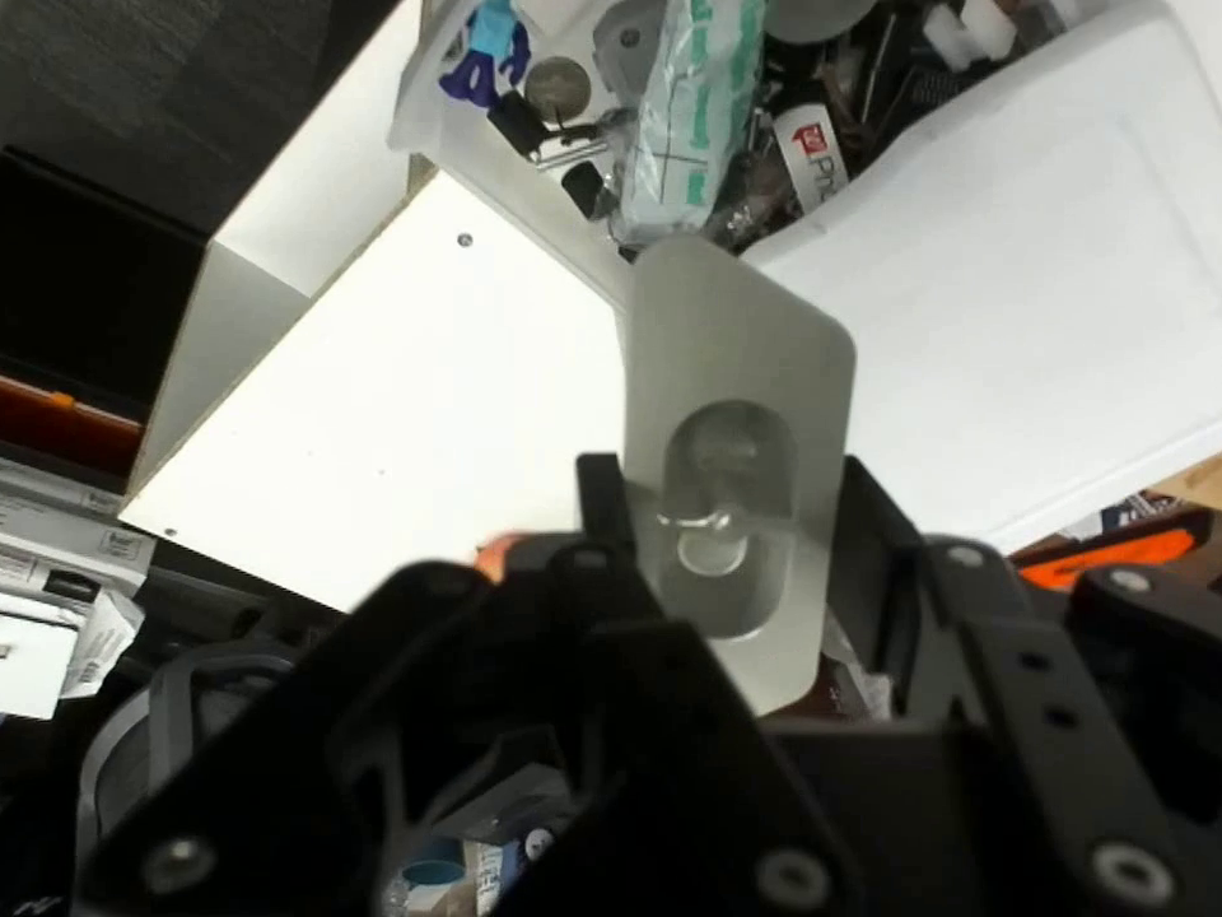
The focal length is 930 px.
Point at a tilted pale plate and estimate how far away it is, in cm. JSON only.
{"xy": [738, 344], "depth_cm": 15.8}
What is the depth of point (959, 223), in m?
0.272
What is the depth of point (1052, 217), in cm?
27.2
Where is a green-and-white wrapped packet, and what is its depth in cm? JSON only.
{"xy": [696, 113], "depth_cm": 25.8}
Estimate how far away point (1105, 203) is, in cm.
26.9
